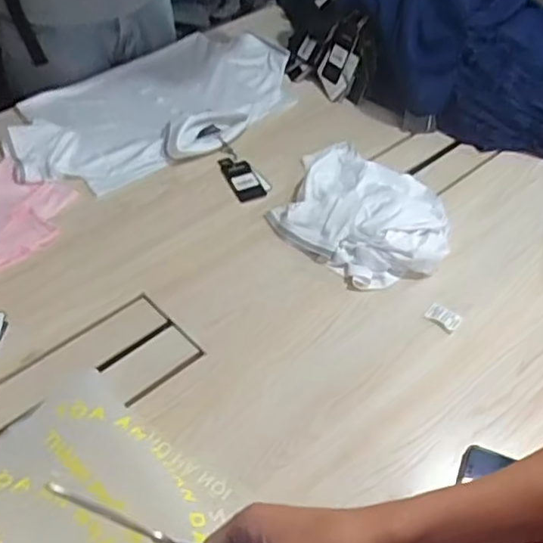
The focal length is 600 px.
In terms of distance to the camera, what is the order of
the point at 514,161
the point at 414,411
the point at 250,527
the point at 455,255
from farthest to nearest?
the point at 514,161
the point at 455,255
the point at 414,411
the point at 250,527

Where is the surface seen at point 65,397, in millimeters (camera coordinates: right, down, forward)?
(-257, 163, 769)

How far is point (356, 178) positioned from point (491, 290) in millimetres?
317

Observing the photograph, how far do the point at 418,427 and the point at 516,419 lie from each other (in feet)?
0.476

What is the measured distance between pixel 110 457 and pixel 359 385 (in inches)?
13.76

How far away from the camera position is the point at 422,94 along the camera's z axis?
1.258m

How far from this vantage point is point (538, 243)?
987 mm

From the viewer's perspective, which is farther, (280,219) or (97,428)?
(280,219)

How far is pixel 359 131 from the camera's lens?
121.4 centimetres

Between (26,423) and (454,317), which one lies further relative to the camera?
(454,317)

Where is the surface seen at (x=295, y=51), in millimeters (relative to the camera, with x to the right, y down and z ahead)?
(59, -456, 1367)

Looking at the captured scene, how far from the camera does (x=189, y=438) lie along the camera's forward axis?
0.751m

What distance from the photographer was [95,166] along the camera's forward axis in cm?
114.8

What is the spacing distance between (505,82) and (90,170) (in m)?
0.817

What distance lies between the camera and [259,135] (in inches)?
46.45

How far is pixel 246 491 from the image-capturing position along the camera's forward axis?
704 millimetres

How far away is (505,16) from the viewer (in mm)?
1257

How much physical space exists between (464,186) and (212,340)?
57.9cm

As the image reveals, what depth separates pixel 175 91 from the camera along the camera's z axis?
1299 mm

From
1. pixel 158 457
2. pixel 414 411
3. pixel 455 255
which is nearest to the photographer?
pixel 158 457

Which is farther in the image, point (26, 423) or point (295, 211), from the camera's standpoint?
point (295, 211)

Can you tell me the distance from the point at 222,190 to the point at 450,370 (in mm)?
503

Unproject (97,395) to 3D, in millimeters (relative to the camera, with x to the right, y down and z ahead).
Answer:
(-219, 161, 774)
